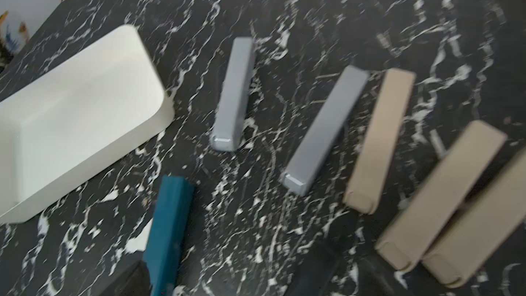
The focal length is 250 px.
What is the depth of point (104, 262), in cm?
28.2
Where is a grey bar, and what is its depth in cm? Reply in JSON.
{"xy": [306, 162], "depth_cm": 24.5}
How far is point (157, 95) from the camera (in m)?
0.368
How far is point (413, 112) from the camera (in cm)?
27.5
